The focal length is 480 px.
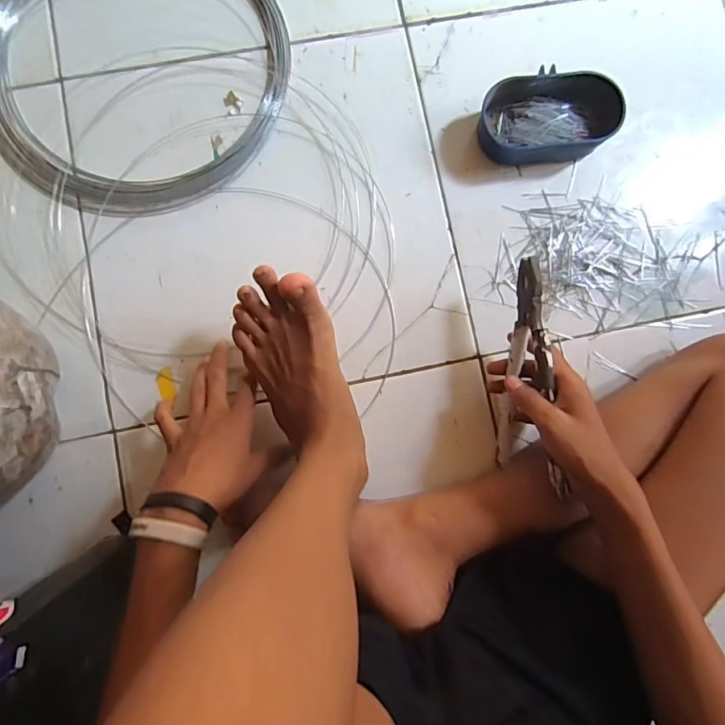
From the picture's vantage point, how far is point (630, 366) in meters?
0.532

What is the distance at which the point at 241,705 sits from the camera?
0.487 feet

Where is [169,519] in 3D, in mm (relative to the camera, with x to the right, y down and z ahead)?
(-144, 116, 371)

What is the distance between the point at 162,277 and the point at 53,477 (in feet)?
0.757

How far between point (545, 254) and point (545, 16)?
29.3 centimetres

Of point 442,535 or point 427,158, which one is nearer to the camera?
point 442,535

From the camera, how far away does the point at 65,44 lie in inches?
20.77

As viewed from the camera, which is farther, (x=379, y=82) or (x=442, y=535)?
(x=379, y=82)

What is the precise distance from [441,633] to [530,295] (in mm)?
307

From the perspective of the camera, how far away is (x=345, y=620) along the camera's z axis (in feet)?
0.812

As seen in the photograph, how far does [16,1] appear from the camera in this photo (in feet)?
1.708

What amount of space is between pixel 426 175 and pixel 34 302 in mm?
443

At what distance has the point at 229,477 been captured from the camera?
0.406 meters

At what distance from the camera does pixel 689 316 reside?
1.741ft

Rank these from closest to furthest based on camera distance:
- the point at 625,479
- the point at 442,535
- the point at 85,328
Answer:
the point at 625,479 < the point at 442,535 < the point at 85,328

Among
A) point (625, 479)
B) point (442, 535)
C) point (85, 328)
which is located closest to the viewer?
point (625, 479)

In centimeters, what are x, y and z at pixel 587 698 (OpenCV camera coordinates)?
(17.8, 26.3, 38.8)

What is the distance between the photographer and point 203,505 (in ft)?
1.254

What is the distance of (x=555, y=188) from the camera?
533 mm

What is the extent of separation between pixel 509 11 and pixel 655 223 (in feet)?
1.002

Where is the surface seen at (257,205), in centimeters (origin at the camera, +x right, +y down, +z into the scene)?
(-11.7, -17.7, 52.7)

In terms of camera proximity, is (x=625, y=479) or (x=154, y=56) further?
(x=154, y=56)

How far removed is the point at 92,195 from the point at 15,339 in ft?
0.612
